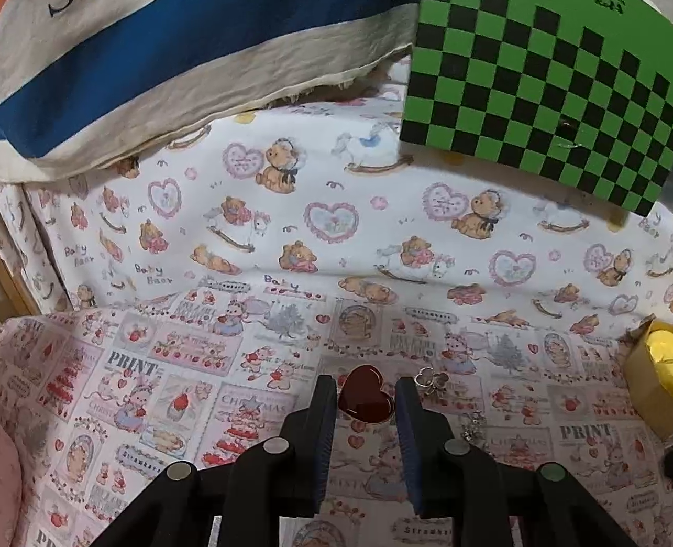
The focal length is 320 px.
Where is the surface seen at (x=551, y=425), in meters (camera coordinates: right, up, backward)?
(0.150, -0.104, -0.170)

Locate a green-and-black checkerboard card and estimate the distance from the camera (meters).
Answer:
[547, 84], 0.111 meters

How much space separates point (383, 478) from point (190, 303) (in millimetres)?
200

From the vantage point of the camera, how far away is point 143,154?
200 millimetres

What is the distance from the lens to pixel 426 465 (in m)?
0.068

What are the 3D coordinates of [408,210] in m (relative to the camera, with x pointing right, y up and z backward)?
(0.045, 0.040, -0.197)

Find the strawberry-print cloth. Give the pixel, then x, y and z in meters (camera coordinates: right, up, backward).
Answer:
(165, 372), at (-0.124, -0.067, -0.199)

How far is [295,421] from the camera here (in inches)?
3.59

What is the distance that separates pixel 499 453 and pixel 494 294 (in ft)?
0.395

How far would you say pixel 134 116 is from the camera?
16.3cm

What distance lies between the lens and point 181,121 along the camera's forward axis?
178mm

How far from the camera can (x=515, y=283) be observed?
0.213m

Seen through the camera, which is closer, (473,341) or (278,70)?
(278,70)

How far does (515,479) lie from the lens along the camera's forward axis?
2.34 inches

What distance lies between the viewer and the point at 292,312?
247 mm

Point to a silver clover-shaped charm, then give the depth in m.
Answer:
(433, 380), 0.200 m

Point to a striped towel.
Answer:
[154,57]

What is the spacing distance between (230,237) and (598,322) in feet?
1.093

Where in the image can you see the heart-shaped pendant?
[366,398]

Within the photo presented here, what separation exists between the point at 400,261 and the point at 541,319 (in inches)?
5.60

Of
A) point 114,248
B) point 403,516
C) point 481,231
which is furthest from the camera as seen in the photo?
point 114,248

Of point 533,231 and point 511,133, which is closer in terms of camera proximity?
point 511,133
